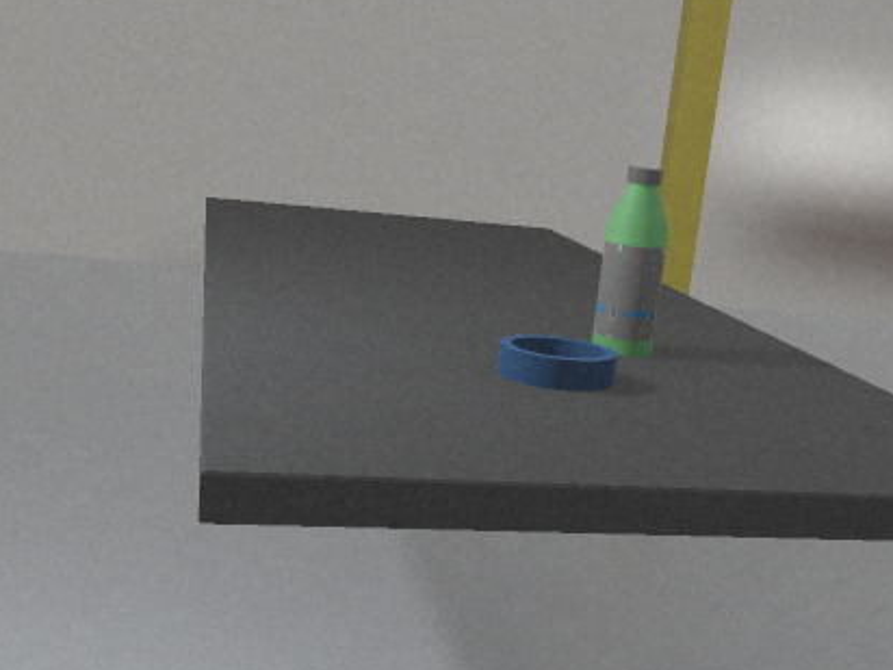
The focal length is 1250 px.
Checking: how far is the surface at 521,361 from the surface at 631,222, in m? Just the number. 0.207
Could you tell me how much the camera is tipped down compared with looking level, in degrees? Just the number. 11
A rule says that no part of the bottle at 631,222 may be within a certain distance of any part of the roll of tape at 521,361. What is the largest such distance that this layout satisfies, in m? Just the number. 0.086
